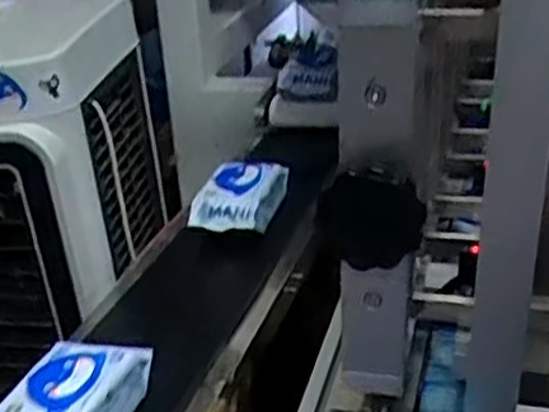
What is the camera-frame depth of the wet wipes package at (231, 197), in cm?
135.2
